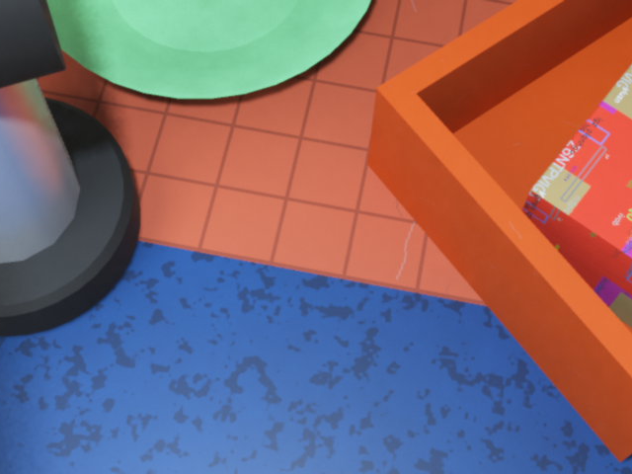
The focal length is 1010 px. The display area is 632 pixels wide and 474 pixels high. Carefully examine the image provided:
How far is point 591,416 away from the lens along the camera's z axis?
479 mm

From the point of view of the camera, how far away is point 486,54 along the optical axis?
0.494 meters

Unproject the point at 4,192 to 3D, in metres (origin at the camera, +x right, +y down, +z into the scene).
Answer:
(-0.132, -0.019, 0.428)

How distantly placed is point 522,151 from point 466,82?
64 millimetres

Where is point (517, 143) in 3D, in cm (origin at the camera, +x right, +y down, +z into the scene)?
(11.1, -5.1, 55.0)

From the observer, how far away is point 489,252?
0.473 metres

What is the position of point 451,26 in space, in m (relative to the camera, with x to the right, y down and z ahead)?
(0.079, -0.123, 0.586)

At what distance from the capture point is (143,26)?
0.578 meters

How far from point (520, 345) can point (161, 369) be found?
18.0 centimetres

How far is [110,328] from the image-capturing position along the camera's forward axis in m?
0.506

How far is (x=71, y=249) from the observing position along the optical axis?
1.592 ft

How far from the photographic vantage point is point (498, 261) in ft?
1.543

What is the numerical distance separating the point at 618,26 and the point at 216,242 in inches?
10.50

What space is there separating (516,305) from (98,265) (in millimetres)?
202

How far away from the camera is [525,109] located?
0.559 meters

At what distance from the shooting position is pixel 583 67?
57.1 cm
